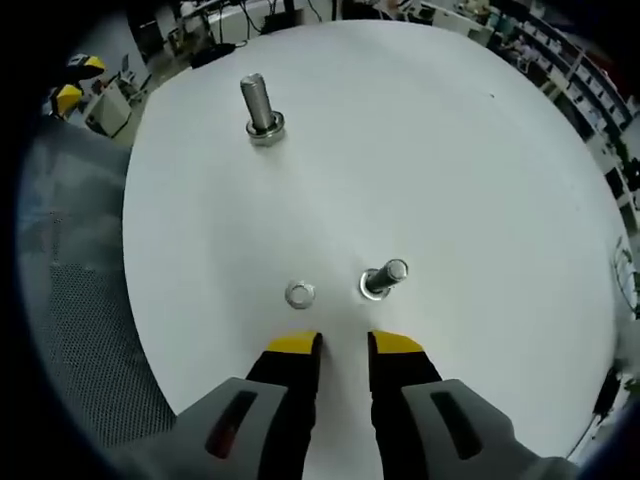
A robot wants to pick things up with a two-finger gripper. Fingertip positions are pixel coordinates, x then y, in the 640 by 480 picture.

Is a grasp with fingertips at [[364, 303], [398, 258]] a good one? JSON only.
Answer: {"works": true}

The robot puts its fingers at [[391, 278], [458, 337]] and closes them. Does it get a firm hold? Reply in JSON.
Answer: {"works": false, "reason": "finger_hits_object"}

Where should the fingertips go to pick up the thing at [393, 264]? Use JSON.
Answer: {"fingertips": [[364, 303], [398, 258]]}

